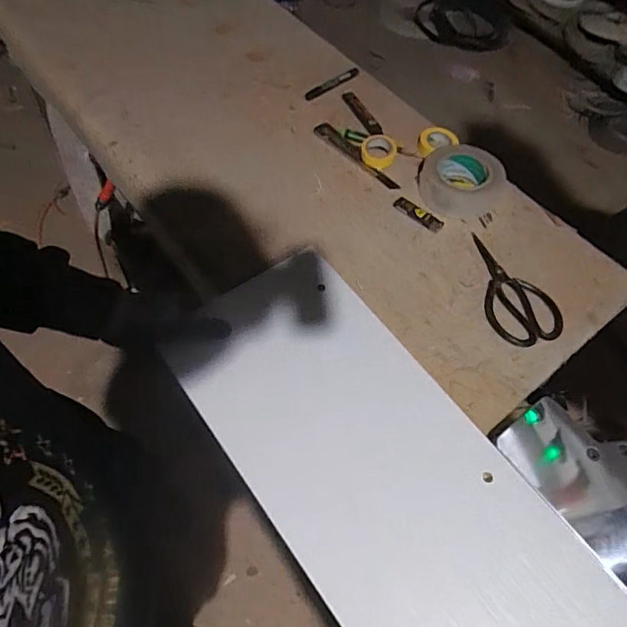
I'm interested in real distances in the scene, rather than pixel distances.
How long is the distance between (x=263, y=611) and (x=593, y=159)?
2.229 m

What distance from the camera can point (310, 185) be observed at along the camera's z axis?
30.99 inches

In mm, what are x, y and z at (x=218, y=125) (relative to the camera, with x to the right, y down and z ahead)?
(-163, -323, 841)

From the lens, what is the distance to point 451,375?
24.83 inches

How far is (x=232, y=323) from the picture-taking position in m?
0.615

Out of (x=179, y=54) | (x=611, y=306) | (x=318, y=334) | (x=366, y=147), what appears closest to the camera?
(x=318, y=334)

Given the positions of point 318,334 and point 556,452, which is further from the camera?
point 556,452

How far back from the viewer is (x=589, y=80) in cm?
205.5

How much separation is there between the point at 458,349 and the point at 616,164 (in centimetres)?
204.0

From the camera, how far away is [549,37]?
7.168 feet

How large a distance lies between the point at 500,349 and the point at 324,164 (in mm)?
414

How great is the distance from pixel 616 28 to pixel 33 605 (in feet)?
8.509

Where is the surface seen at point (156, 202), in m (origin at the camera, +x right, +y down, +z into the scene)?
(-0.246, -0.173, 0.767)

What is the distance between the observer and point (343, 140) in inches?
33.12

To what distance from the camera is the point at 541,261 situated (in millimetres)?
736

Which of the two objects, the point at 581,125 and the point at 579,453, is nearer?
the point at 579,453

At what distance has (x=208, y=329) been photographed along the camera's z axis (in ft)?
1.958

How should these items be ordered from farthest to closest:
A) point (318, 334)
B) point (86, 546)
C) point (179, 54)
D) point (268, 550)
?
point (268, 550) > point (179, 54) > point (318, 334) > point (86, 546)

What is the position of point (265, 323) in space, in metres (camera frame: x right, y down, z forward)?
(-0.061, 0.012, 0.619)

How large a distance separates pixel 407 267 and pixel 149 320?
362mm

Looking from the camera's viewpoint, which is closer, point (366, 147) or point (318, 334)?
point (318, 334)

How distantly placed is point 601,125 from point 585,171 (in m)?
0.201

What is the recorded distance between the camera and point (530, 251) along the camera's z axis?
748 mm
